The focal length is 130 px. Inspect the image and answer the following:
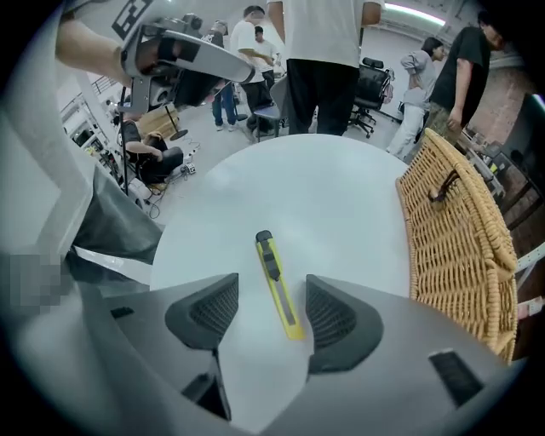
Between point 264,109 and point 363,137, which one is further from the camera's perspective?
point 363,137

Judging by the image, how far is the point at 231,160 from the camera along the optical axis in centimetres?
21.3

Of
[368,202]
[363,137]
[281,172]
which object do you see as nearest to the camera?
[368,202]

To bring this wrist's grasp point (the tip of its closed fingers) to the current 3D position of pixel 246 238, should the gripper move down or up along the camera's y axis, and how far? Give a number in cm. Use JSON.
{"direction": "up", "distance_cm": 3.0}

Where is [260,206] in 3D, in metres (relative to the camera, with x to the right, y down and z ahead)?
(-0.016, -0.014, 0.159)

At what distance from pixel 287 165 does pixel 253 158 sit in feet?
0.20

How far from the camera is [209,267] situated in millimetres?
124

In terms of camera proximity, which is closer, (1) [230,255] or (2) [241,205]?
(1) [230,255]

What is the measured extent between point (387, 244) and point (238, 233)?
0.17m

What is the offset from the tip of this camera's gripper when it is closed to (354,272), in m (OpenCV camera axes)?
(0.089, 0.002, 0.005)

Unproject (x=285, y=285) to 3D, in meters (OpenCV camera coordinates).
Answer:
(0.012, 0.064, 0.111)

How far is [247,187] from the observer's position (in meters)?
0.18

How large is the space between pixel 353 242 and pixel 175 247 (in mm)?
211

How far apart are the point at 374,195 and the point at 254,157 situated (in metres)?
0.20

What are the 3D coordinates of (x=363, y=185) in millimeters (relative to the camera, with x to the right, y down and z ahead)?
(134, -48, 167)

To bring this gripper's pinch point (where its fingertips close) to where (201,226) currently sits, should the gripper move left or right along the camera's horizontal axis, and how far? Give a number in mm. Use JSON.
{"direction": "left", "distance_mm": 83}

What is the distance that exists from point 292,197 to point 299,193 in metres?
0.01

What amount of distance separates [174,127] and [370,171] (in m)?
4.10

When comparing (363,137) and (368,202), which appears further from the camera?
(363,137)

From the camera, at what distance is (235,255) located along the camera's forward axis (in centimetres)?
13.0

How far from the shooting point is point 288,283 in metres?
0.11

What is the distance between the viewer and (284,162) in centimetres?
20.0

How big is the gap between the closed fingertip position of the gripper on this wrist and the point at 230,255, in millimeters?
47

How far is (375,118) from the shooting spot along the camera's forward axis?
2.22 m

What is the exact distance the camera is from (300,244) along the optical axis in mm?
132

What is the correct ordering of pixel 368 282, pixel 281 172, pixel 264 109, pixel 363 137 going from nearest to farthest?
pixel 368 282
pixel 281 172
pixel 264 109
pixel 363 137

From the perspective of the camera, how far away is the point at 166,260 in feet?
0.42
